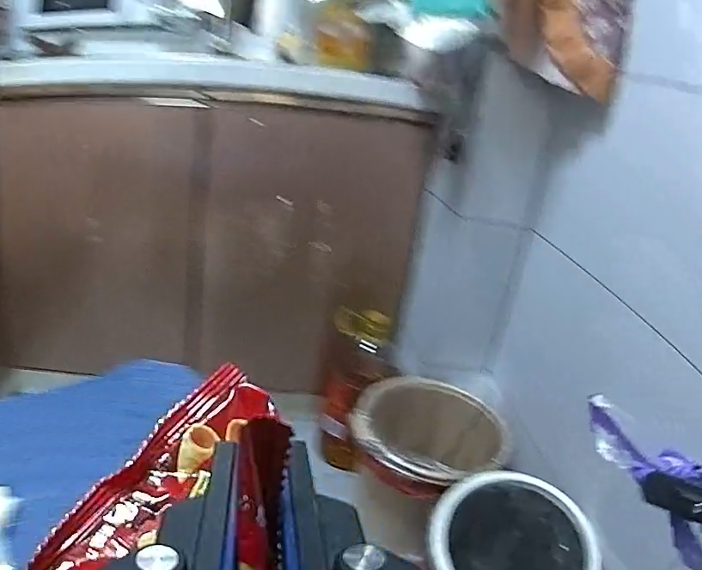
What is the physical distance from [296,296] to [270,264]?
9.2cm

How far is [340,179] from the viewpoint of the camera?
1.036m

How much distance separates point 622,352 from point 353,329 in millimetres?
553

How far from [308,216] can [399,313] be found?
30.5 centimetres

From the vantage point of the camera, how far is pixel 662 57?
57.5 centimetres

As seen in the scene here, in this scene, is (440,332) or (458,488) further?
(440,332)

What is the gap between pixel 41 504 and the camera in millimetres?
365

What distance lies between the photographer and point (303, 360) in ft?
3.919

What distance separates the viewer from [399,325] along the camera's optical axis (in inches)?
47.22

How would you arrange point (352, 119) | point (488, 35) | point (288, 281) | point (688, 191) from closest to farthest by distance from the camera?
point (688, 191) → point (488, 35) → point (352, 119) → point (288, 281)

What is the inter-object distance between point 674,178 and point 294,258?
29.38 inches

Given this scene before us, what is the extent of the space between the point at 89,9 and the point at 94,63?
0.584 meters

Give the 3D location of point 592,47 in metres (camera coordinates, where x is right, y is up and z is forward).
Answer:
(0.371, 0.352, 0.672)

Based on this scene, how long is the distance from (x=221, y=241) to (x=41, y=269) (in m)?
0.405

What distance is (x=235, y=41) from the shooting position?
1.322 meters

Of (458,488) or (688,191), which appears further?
(458,488)

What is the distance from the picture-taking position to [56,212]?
957 millimetres

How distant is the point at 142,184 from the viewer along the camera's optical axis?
972mm

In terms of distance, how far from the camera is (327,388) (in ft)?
3.939

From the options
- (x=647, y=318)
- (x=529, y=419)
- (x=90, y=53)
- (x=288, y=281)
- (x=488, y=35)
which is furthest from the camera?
(x=90, y=53)

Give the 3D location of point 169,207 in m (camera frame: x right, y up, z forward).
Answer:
(-0.357, 0.159, 1.001)

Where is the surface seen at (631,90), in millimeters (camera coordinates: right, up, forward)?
(414, 280, 649)

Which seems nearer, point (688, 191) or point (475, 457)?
point (688, 191)
